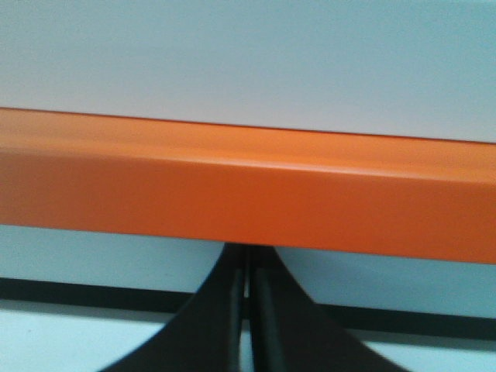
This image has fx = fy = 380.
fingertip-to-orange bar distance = 2 inches
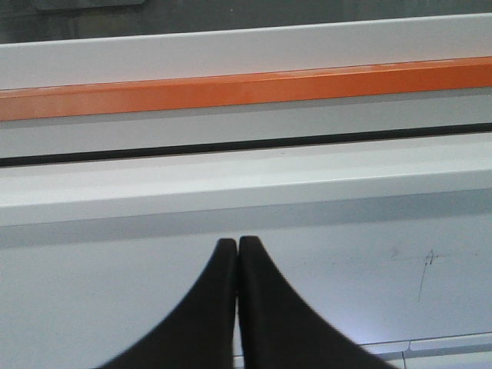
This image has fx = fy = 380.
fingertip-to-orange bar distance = 12 inches
